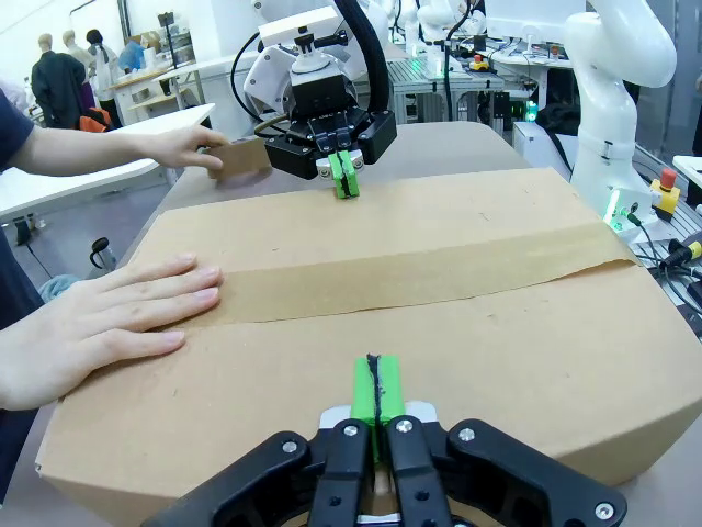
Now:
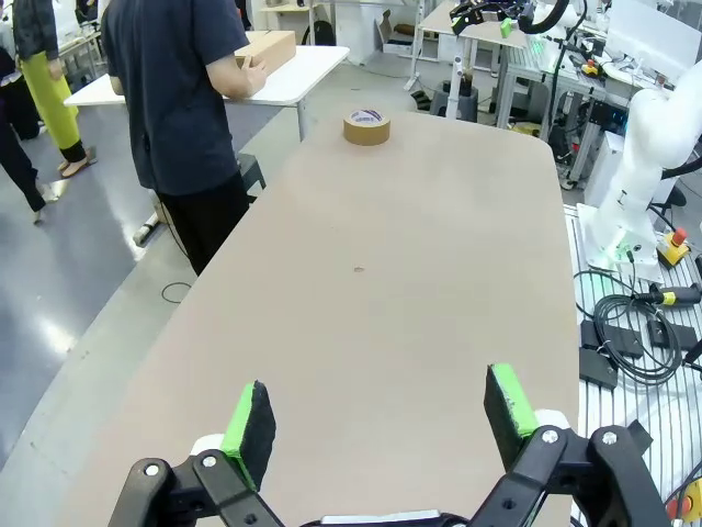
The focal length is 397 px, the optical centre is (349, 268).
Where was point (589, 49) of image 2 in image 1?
[470, 49]
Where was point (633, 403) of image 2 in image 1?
out of view
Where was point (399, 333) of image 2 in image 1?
hidden
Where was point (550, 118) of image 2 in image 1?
hidden
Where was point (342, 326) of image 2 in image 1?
hidden
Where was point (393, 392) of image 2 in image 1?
out of view
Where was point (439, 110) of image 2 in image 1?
hidden
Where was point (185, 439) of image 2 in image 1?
out of view
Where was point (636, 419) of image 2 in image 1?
out of view
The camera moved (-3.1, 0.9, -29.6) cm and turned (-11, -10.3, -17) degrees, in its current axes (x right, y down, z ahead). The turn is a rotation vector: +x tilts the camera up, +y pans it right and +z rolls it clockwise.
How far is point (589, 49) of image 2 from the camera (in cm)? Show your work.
In image 1: (470, 49)
Lens distortion: too large to triangulate
Depth: about 206.8 cm
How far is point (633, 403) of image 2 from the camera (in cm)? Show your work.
In image 1: out of view, so can't triangulate
Depth: about 58.3 cm
